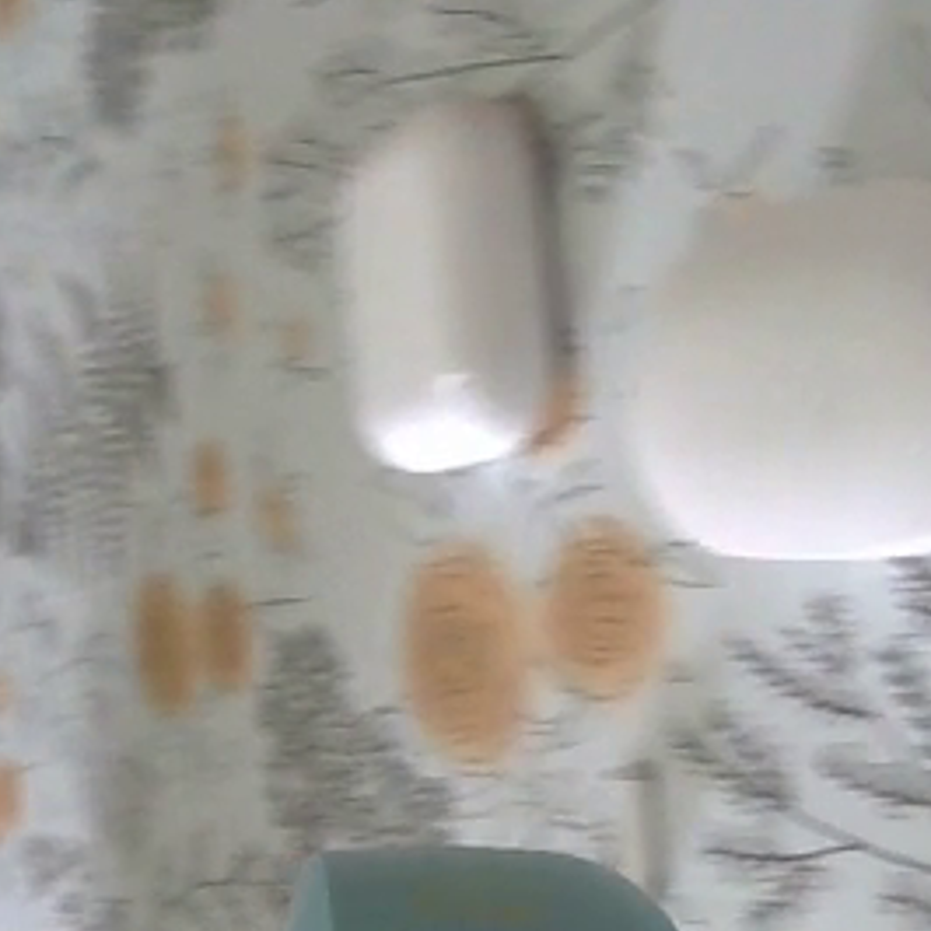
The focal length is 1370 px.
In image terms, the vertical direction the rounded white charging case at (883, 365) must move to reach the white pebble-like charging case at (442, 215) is up.
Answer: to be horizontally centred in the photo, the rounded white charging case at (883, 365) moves left.
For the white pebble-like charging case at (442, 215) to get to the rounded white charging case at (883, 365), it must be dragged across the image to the right.
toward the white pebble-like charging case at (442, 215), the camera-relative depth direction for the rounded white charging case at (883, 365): farther
